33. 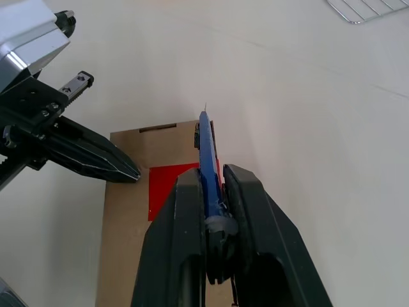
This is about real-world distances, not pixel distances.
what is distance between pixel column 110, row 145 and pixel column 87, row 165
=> Roughly 2.1 cm
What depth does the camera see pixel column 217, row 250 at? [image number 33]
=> Roughly 6.4 cm
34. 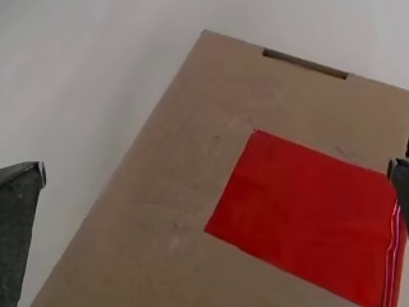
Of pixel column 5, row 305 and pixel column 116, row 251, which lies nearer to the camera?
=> Pixel column 5, row 305
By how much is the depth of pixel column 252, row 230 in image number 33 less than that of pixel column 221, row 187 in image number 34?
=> 8.7 cm
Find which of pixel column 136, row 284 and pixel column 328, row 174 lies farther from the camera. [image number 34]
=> Pixel column 328, row 174
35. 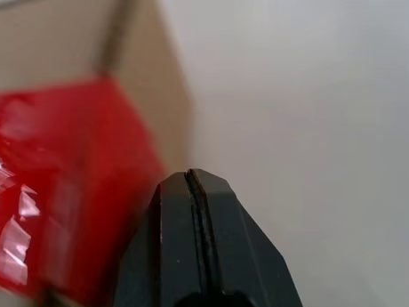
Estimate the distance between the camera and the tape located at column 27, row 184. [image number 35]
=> Roughly 7.2 cm
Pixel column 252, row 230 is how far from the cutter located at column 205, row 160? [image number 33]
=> Roughly 4.0 cm
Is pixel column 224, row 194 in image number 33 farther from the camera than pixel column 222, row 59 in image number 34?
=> No
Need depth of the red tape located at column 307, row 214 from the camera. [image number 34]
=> Roughly 14.2 cm
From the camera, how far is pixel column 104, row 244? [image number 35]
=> Roughly 7.3 cm
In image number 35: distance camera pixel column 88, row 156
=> Roughly 7.4 cm
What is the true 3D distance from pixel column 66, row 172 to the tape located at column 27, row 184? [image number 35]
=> Roughly 1.0 cm
